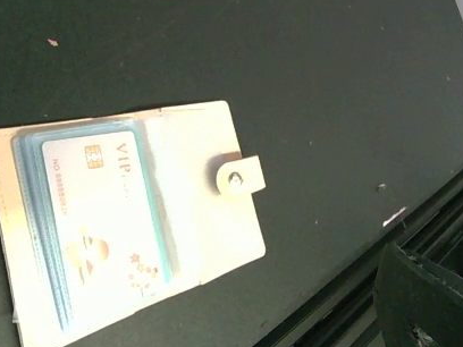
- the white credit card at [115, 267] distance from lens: 22 cm.
